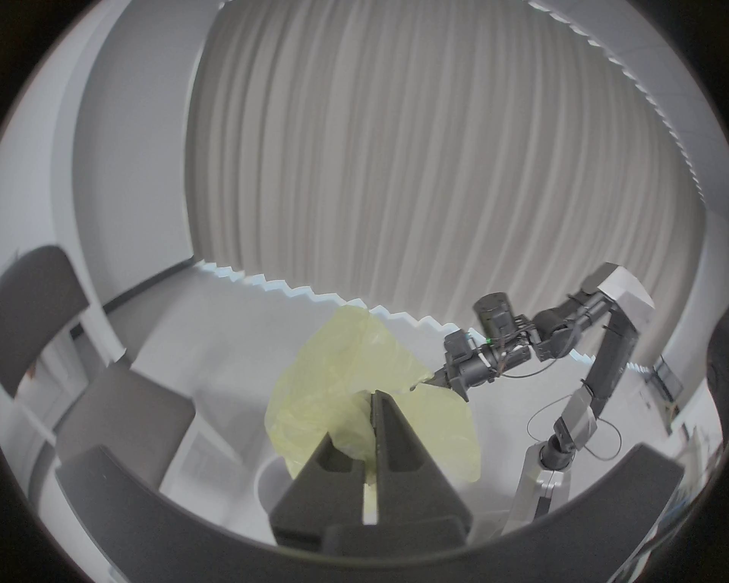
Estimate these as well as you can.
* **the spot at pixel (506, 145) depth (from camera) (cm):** 81.9
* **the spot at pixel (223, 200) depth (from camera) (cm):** 126.2
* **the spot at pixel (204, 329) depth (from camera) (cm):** 101.1
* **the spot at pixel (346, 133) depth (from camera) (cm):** 100.4
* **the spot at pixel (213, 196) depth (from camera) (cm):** 126.2
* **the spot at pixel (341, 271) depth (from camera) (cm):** 143.7
